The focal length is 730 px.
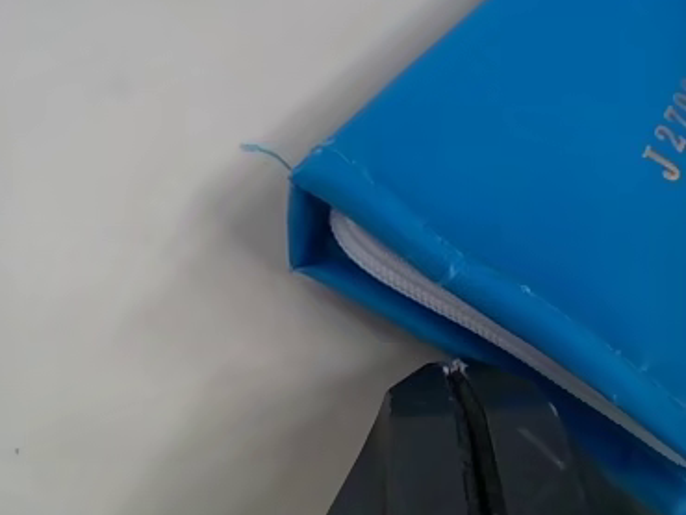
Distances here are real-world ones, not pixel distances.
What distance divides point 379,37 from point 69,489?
95 millimetres

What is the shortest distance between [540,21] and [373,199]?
5.2 centimetres

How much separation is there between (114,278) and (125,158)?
0.070 ft

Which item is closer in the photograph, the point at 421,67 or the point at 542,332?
the point at 542,332

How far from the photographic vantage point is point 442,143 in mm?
98

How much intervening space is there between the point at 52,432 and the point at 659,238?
0.084 metres

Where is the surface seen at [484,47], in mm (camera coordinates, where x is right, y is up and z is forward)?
(22, 32, 113)

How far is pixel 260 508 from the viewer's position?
95 millimetres

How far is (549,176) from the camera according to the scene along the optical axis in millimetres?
100

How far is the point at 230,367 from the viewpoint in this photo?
10.4cm

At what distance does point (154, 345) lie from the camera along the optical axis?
0.103 m

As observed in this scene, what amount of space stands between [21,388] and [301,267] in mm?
40

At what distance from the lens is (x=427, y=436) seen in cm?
7.3

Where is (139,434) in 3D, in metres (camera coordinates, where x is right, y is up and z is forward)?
(-0.026, -0.023, 0.096)

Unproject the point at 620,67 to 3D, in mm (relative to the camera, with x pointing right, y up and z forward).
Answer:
(45, 30, 117)

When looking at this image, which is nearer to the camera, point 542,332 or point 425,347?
point 542,332

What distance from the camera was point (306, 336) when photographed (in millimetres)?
108

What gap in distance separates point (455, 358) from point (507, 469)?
2.9 centimetres

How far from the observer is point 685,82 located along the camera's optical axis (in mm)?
119

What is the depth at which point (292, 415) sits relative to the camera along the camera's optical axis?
0.102 meters
